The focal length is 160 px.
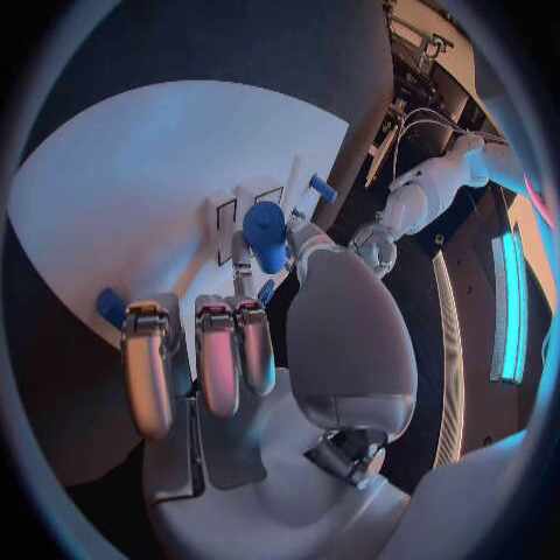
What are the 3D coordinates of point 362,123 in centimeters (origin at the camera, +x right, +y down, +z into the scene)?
(20.5, -29.8, 27.1)

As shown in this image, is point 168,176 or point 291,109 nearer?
point 168,176

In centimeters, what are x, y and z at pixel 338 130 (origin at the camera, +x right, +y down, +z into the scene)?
(10.4, -19.8, 20.4)

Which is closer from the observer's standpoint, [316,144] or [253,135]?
[253,135]

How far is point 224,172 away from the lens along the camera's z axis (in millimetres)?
105

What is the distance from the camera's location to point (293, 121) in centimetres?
12.5

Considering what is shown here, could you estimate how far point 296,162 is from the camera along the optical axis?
0.17m

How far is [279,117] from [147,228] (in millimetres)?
126

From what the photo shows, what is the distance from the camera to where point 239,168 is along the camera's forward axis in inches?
4.50

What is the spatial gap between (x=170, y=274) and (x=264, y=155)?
117 mm

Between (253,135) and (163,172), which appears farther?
(253,135)

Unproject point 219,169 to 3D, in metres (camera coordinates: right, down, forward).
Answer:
(-0.042, -0.064, 0.100)

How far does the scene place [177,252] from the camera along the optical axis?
0.359ft

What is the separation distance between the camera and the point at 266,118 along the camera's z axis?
102 mm

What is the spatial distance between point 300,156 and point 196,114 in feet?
0.45

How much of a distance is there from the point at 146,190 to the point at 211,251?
3.19 inches

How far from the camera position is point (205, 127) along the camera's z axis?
74 millimetres

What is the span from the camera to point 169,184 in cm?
7.7

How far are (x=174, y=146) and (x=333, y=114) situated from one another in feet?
0.70

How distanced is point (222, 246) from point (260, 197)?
49 mm

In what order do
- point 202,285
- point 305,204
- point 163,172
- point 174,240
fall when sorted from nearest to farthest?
point 163,172, point 174,240, point 202,285, point 305,204

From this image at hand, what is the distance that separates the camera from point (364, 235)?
1.132ft

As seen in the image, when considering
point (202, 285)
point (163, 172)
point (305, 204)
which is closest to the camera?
point (163, 172)
